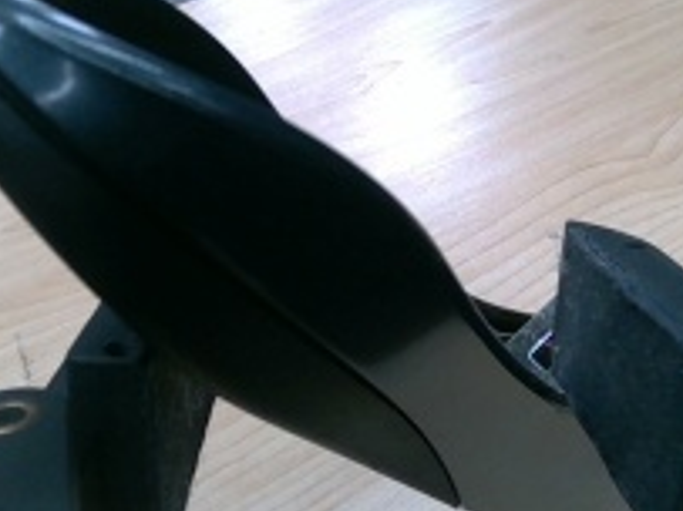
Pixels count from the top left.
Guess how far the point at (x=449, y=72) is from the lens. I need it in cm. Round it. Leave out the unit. 44
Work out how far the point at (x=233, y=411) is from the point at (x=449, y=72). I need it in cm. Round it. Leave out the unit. 26
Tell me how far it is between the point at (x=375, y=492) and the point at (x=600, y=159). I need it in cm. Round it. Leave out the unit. 21
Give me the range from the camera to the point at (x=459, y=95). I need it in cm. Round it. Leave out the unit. 43
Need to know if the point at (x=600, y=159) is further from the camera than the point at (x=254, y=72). no
